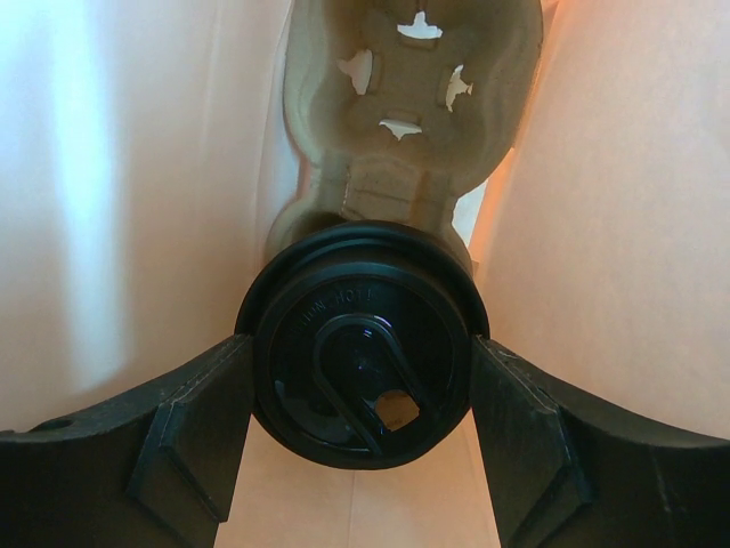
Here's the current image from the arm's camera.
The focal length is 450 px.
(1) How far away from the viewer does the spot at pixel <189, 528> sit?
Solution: 0.09 meters.
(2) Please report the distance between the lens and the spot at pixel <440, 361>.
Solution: 0.14 meters.
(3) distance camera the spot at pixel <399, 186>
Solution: It's about 0.21 meters away.
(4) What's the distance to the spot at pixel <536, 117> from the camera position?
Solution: Depth: 0.20 meters.
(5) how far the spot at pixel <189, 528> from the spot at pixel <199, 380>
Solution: It comes to 0.03 meters.
